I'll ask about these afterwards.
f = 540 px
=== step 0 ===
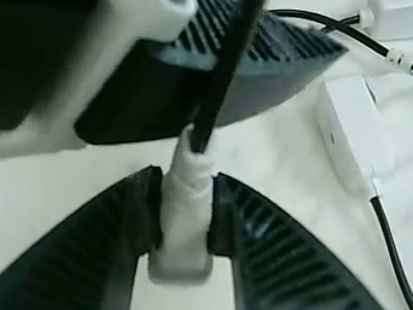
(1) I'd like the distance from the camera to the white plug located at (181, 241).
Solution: 12.3 cm
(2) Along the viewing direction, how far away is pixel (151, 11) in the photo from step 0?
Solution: 7.5 cm
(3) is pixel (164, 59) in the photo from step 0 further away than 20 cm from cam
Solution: no
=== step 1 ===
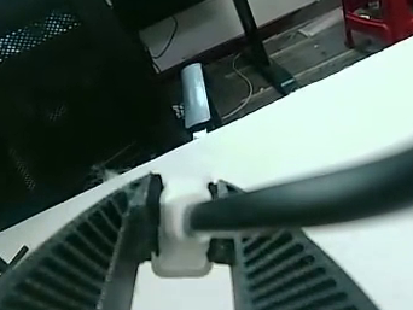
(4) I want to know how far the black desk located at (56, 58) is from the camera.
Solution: 53.1 cm
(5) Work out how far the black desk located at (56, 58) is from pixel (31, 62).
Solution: 2.3 cm
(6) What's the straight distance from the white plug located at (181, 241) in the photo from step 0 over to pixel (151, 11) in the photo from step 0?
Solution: 6.2 cm
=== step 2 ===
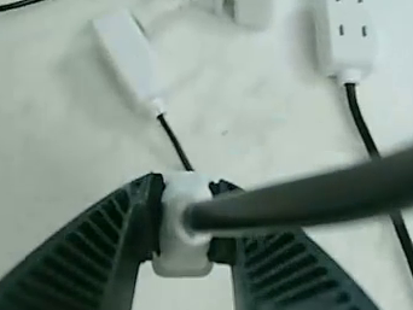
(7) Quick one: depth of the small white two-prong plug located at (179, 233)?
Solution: 12.0 cm
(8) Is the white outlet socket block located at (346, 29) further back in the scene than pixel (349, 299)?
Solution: yes
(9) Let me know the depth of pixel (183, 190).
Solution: 12.2 cm
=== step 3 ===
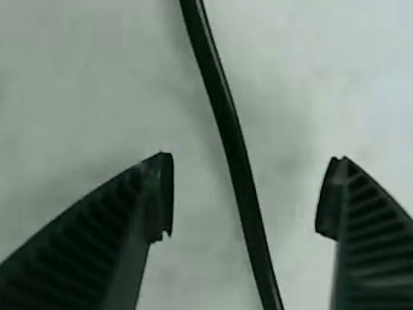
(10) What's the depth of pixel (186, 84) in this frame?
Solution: 12.8 cm
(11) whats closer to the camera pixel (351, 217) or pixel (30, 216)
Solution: pixel (351, 217)
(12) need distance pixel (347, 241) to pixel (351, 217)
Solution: 0.8 cm
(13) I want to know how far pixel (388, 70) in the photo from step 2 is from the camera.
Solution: 29.0 cm
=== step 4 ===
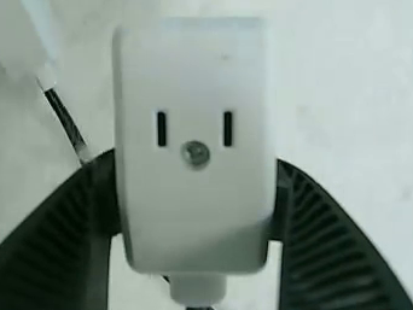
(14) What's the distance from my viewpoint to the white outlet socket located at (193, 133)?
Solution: 11.2 cm
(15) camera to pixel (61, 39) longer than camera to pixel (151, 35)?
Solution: yes
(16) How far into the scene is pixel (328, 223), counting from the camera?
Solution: 10.8 cm
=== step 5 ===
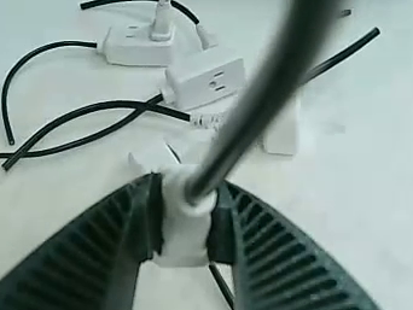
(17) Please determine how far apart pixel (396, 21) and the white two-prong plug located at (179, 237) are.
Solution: 34.7 cm
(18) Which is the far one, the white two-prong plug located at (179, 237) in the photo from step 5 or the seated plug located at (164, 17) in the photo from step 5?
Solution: the seated plug
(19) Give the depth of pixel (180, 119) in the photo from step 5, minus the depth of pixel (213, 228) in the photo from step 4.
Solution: 22.6 cm
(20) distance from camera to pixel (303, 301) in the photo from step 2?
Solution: 9.1 cm
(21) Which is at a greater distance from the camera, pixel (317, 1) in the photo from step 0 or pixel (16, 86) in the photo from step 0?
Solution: pixel (317, 1) in the photo from step 0
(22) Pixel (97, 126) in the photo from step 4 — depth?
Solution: 18.9 cm
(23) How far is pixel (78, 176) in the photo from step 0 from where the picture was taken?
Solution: 26.0 cm
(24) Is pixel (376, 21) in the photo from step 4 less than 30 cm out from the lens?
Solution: yes
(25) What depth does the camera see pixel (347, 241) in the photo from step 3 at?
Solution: 10.0 cm
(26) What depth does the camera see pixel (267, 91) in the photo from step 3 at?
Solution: 12.9 cm
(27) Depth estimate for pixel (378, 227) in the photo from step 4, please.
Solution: 20.2 cm
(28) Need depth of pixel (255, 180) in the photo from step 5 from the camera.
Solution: 30.8 cm
